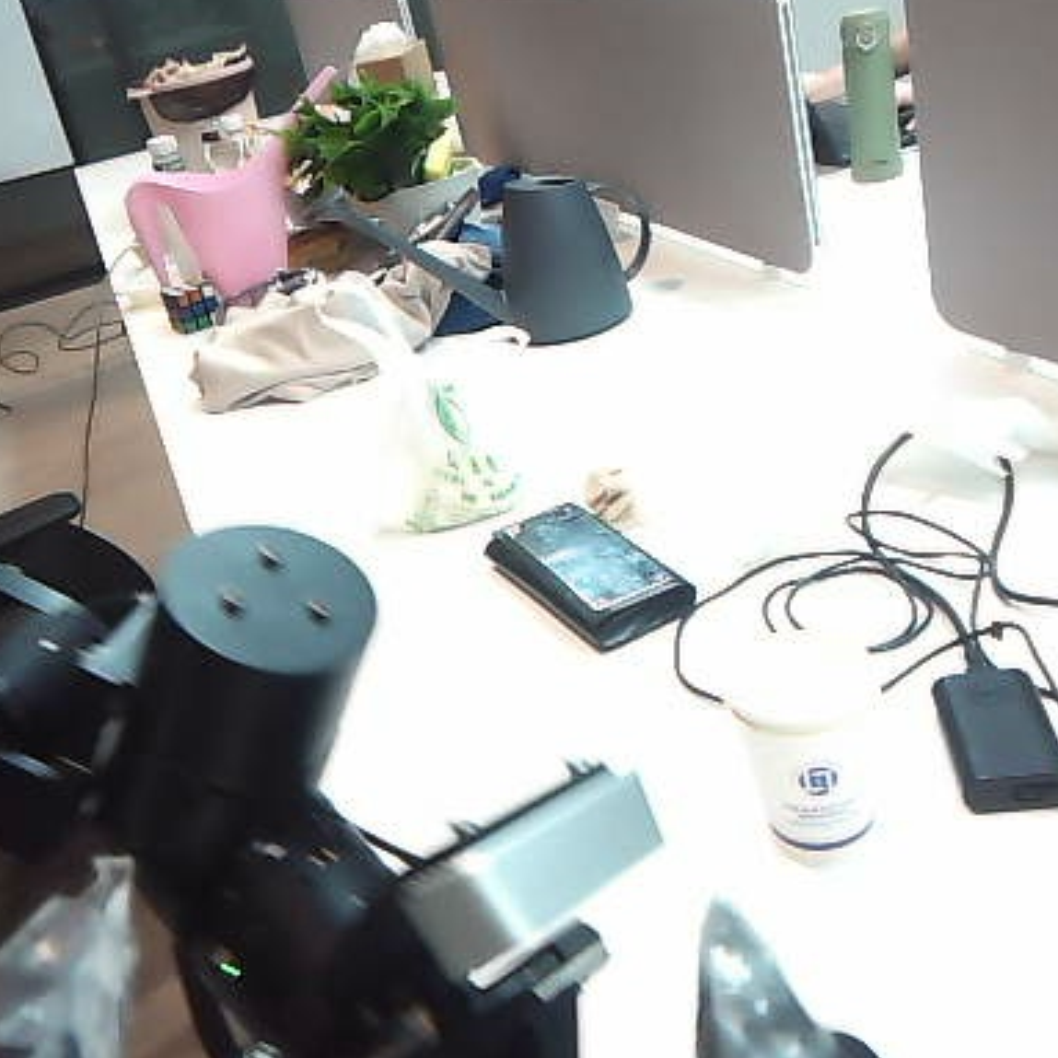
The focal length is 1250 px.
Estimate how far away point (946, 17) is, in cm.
100.3
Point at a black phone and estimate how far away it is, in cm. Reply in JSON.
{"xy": [575, 562], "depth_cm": 89.9}
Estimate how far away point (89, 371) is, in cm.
410.0
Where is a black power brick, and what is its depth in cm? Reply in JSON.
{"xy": [1004, 747], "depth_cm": 63.7}
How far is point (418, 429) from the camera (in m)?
1.036
